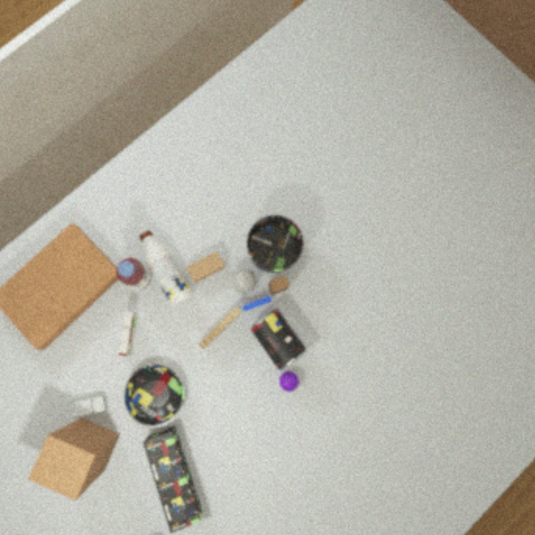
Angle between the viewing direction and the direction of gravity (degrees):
8
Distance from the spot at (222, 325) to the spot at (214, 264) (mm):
132
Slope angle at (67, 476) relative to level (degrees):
0
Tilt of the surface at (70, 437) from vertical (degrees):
1
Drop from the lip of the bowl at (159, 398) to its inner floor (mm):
34
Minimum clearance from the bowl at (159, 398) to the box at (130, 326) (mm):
34
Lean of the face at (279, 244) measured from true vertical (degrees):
90
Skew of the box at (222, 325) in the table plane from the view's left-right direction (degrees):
45
